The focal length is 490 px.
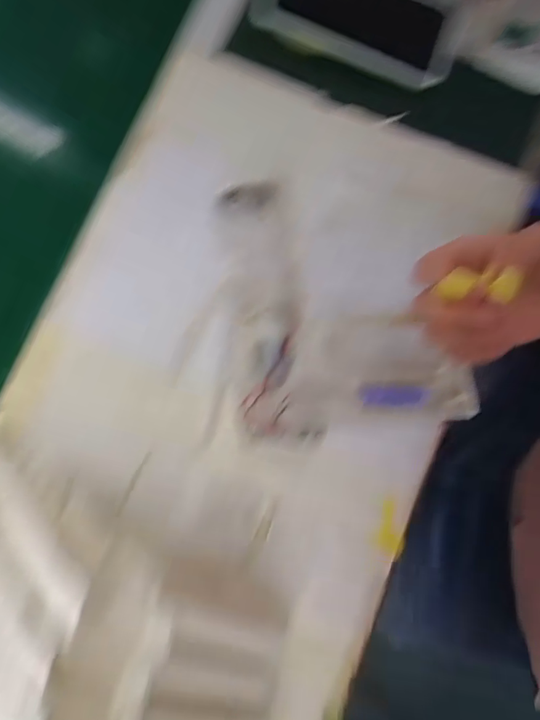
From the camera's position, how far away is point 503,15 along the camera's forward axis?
455mm

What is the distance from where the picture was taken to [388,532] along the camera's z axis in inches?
15.70

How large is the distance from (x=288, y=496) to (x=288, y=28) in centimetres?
39.5

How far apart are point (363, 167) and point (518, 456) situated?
312 mm

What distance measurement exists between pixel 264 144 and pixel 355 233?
11.0 cm

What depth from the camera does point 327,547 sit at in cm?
39.9

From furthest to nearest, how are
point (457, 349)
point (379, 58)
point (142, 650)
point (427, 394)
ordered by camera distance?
1. point (379, 58)
2. point (427, 394)
3. point (457, 349)
4. point (142, 650)

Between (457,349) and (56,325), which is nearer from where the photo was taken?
(457,349)

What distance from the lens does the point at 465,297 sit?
10.63 inches

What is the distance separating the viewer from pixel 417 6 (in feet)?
1.514

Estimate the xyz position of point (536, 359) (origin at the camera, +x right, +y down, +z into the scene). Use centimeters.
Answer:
(25.2, 0.0, 46.7)

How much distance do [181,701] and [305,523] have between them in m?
0.156

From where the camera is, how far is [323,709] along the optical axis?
0.377m

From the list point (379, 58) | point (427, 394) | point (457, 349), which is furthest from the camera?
point (379, 58)

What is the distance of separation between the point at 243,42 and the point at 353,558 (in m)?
0.453

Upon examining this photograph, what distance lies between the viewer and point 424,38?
510 mm

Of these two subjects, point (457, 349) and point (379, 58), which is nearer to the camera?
point (457, 349)

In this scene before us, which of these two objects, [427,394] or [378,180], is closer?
[427,394]

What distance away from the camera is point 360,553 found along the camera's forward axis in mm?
398

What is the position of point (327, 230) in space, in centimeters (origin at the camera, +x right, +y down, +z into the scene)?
(5.0, -11.3, 43.2)

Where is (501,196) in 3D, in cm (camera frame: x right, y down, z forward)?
(20.4, -14.4, 43.7)

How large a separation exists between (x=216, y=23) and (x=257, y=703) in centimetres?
64.9

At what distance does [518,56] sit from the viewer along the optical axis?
1.457ft
